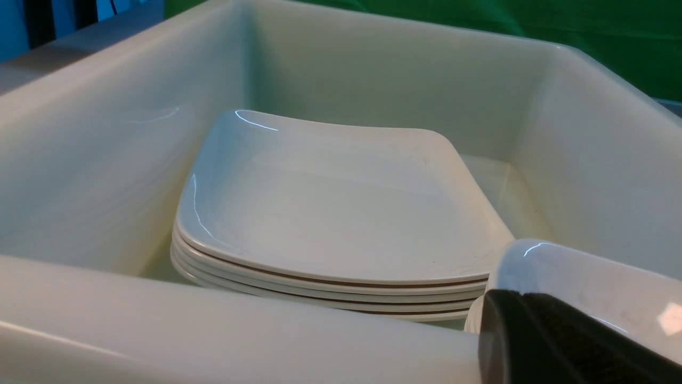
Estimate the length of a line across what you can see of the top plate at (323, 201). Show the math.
True span ≈ 23.9 cm
Edges: (186, 184), (499, 218)
Span in the image = sqrt((499 - 186)^2 + (218 - 184)^2) = 315 px
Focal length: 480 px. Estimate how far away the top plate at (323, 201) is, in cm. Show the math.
Distance = focal length * true span / span in the image = 480 * 23.9 / 315 = 36.4 cm
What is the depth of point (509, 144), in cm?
57.7
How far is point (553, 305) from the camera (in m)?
0.106
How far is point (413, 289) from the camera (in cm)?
29.7
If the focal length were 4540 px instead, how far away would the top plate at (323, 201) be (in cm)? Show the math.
Distance = focal length * true span / span in the image = 4540 * 23.9 / 315 = 344.5 cm
